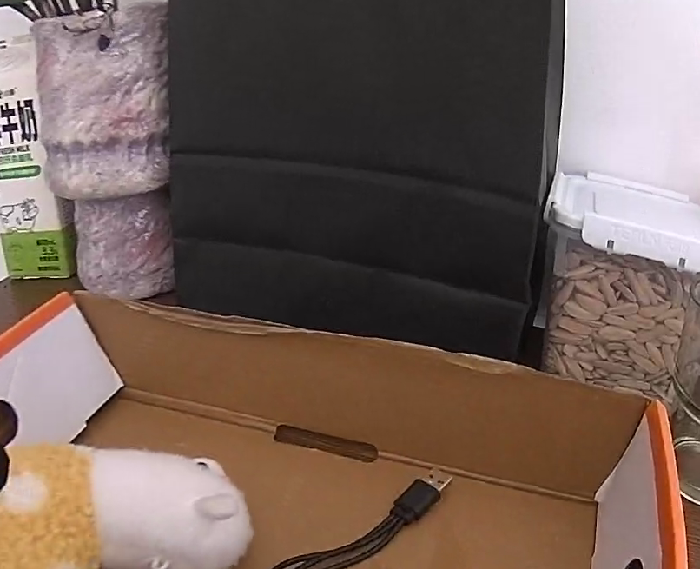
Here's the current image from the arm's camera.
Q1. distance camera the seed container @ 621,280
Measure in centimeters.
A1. 35.7 centimeters.

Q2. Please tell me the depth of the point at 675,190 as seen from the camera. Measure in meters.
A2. About 0.426 meters from the camera.

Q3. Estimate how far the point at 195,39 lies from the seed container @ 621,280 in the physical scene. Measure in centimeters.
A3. About 30.6 centimeters.

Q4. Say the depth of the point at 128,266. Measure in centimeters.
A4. The camera is 50.5 centimeters from the point at 128,266.

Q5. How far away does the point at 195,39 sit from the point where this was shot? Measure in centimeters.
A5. About 40.6 centimeters.

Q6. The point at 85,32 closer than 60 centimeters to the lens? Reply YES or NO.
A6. YES

